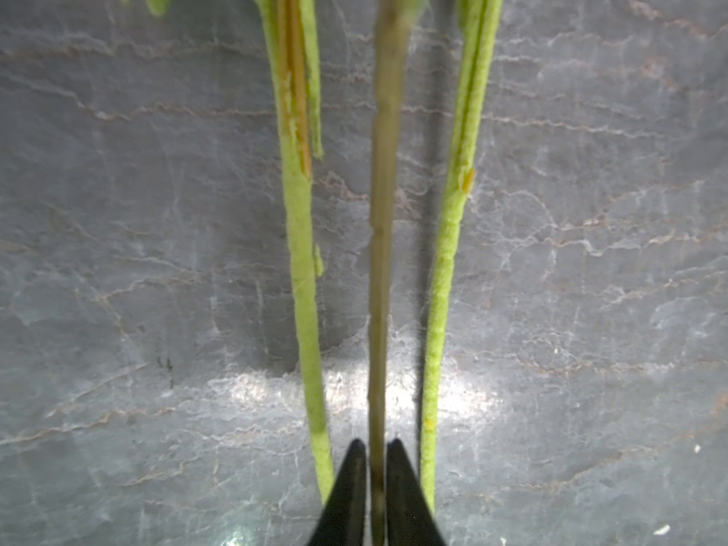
How far is the surface at x=669, y=441 away from the surface at x=591, y=327?
(A) 20cm
(B) 9cm
(B)
What's the camera's distance to the surface at x=591, y=327?
(A) 6cm
(B) 13cm
(C) 3cm
(D) 30cm
(B)
When you look at this picture and think about how far things are from the camera, which would you say is nearer, the surface at x=224, y=462 or the surface at x=406, y=529?
(A) the surface at x=406, y=529
(B) the surface at x=224, y=462
(A)
Along the camera's optical axis, how much farther is the surface at x=669, y=441 than the surface at x=548, y=218?
(A) 3cm
(B) 4cm
(C) 6cm
(B)
Has the surface at x=693, y=142 got more than 20cm of space between it and the camera?
(A) No
(B) Yes
(A)
the depth at the surface at x=436, y=463?
(A) 62cm
(B) 29cm
(C) 131cm
(D) 14cm
(D)
The surface at x=406, y=529 to the surface at x=436, y=463, how far?
(A) 9cm
(B) 6cm
(A)
